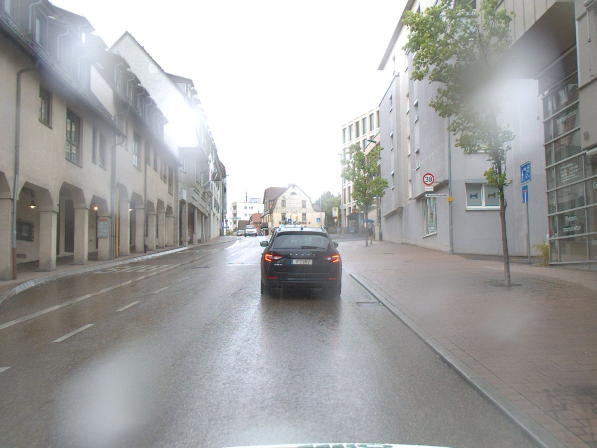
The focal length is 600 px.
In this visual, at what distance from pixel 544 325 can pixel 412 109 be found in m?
29.9

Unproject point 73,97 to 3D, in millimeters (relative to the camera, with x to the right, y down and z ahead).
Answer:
(-8747, -4705, 23659)

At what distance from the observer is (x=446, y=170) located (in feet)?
97.2

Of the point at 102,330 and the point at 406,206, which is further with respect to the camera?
the point at 406,206

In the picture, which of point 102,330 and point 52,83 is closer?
point 102,330

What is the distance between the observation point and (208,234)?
61.7 metres

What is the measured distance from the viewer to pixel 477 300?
1149cm

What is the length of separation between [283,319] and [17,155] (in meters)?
12.3

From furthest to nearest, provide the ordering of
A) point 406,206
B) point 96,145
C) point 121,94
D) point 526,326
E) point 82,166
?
point 406,206 → point 121,94 → point 96,145 → point 82,166 → point 526,326

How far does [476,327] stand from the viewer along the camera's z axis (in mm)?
8766

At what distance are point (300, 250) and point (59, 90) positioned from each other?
14246mm

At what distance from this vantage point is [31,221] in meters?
27.0

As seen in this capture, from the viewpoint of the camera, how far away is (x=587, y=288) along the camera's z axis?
12285 millimetres

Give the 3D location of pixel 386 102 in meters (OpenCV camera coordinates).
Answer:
(6.83, -8.94, 46.51)

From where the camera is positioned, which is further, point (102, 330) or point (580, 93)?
point (580, 93)

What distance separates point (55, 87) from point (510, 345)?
19.2m

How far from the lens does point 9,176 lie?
18.0m

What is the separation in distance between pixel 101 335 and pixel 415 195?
2970cm

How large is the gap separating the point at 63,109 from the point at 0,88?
17.1 feet

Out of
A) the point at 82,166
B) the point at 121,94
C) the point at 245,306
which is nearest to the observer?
the point at 245,306

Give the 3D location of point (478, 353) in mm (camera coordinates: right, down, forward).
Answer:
(2119, 1451, 7053)

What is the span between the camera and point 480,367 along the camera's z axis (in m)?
6.43

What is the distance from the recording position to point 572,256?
18.9 meters
